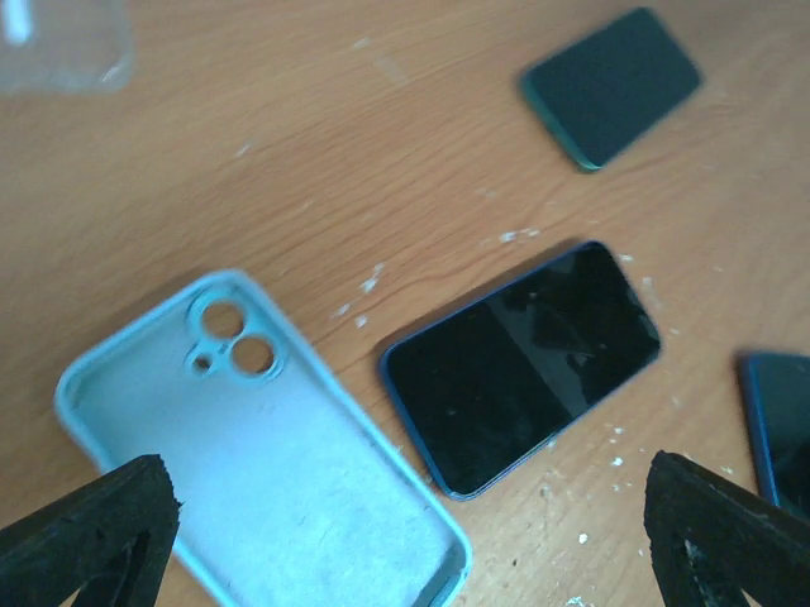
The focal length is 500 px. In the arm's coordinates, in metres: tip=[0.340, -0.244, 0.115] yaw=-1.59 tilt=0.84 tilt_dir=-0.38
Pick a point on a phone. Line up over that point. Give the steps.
Phone: pixel (499, 373)
Spot straight below the gripper: (307, 481)
Gap right in the picture ≈ 0.081 m
Gap up in the picture ≈ 0.046 m
Picture right, in the arm's axes = (cos(yaw), sin(yaw)) = (cos(-1.59), sin(-1.59)) = (-0.019, -1.000)
Picture up, in the arm's axes = (-sin(yaw), cos(yaw)) = (1.000, -0.019)
Move = gap right × picture right + gap up × picture up = 0.081 × (-0.019, -1.000) + 0.046 × (1.000, -0.019) = (0.044, -0.082) m
Target = tip + move = (0.340, -0.244) + (0.044, -0.082) = (0.384, -0.326) m
Distance to move = √(0.044² + (-0.082)²) = 0.093 m
Lined up before moving (within 0.02 m)? 0.093 ≥ 0.02, so no
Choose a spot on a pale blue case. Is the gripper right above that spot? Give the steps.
Pale blue case: pixel (305, 511)
Spot straight below the gripper: (307, 481)
Gap right in the picture ≈ -0.001 m
Gap up in the picture ≈ -0.011 m
Picture right, in the arm's axes = (cos(yaw), sin(yaw)) = (cos(-1.59), sin(-1.59)) = (-0.019, -1.000)
Picture up, in the arm's axes = (-sin(yaw), cos(yaw)) = (1.000, -0.019)
Move = gap right × picture right + gap up × picture up = -0.001 × (-0.019, -1.000) + (-0.011) × (1.000, -0.019) = (-0.011, 0.001) m
Target = tip + move = (0.340, -0.244) + (-0.011, 0.001) = (0.329, -0.243) m
Distance to move = √((-0.011)² + 0.001²) = 0.011 m
Lined up (within 0.02 m)? 0.011 < 0.02, so yes
